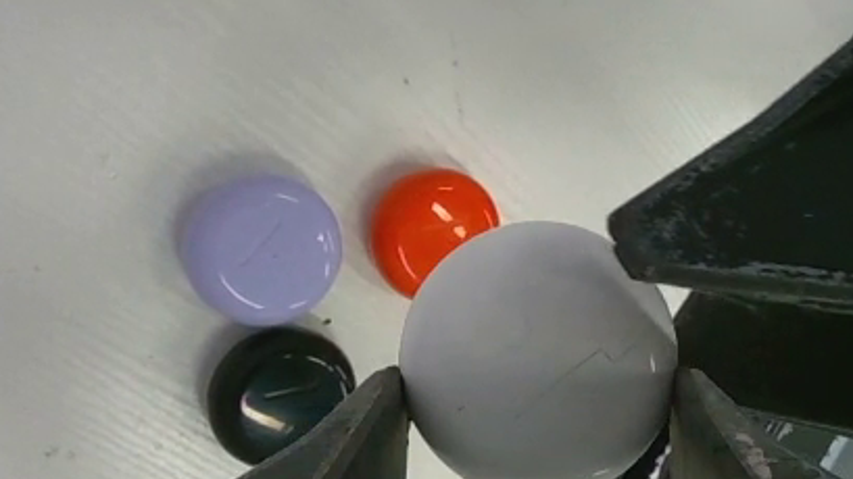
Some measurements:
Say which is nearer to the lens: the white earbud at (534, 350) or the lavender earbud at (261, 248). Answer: the white earbud
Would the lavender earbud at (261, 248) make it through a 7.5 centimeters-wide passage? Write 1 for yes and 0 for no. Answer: 1
